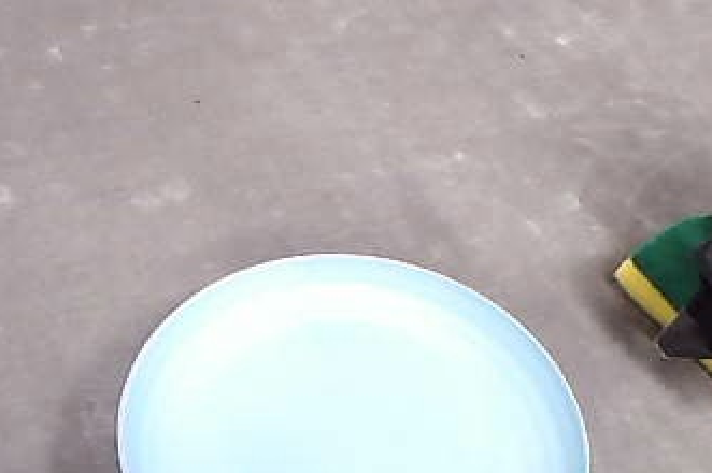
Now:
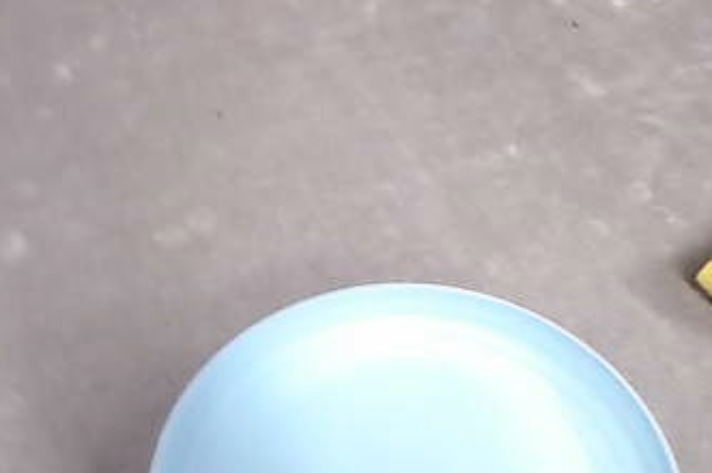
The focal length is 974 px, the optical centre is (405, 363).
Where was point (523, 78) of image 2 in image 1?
[473, 97]
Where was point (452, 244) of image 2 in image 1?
[401, 230]
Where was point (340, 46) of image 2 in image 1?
[311, 54]
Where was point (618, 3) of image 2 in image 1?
[561, 41]
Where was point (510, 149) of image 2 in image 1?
[458, 155]
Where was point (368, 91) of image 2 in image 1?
[334, 94]
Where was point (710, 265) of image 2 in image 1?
[626, 263]
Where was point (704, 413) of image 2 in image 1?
[611, 389]
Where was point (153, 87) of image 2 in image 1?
[137, 72]
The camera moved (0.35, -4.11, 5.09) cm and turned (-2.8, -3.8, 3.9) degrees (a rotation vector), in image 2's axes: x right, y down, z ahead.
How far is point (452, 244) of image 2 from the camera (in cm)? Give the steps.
Match in image 1: (401, 230)
Lens distortion: small
Without the rotation = (401, 230) rotated by (2.8, 3.8, -3.9) degrees = (455, 179)
Parallax in y = 179 - 244 = -65 px
Pixels from centre = 179 - 363 = -184 px
Depth = (focal length * move down - pixels from centre * move ahead) / parallax = (974 * (-4.11) - (-184) * 5.09) / (-65) = (-4003.14 - (-936.56)) / (-65) = -3066.58 / (-65) = 47.2 cm
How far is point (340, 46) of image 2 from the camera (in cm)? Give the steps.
Match in image 1: (311, 54)
Lens distortion: small
Without the rotation = (311, 54) rotated by (2.8, 3.8, -3.9) degrees = (352, 7)
Parallax in y = 7 - 46 = -39 px
Pixels from centre = 7 - 363 = -356 px
Depth = (focal length * move down - pixels from centre * move ahead) / parallax = (974 * (-4.11) - (-356) * 5.09) / (-39) = (-4003.14 - (-1812.04)) / (-39) = -2191.1 / (-39) = 56.2 cm
